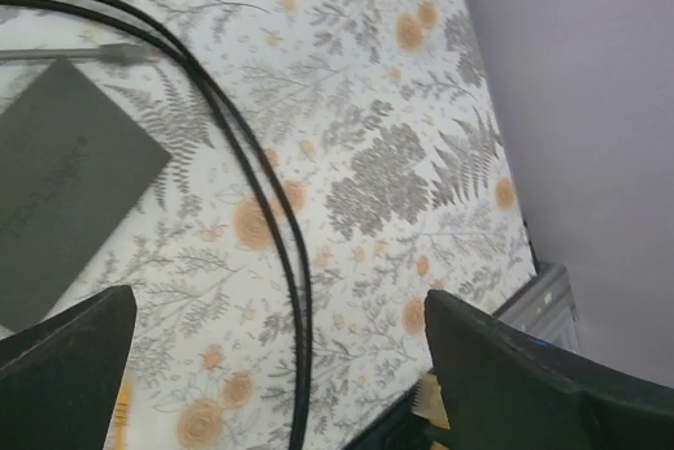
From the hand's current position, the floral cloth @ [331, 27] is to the right.
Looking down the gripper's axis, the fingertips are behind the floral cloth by 0.39 m.
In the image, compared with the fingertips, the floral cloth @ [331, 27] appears higher.
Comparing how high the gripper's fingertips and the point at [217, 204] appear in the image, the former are lower.
